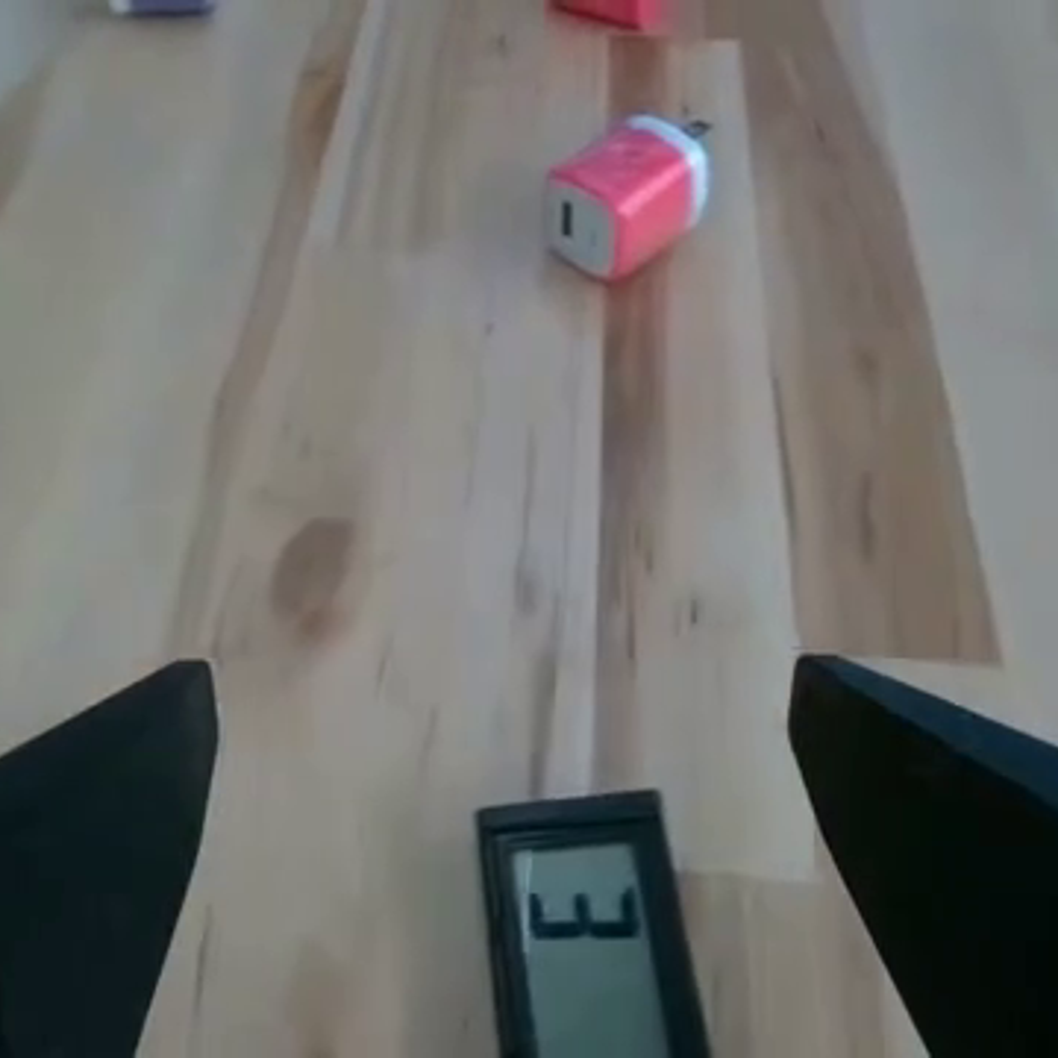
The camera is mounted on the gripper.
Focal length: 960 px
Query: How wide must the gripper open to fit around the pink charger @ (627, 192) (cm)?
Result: About 3.3 cm.
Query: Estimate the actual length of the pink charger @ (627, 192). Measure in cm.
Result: around 4.7 cm
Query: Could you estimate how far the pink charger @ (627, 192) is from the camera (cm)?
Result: I'd say 24.8 cm.
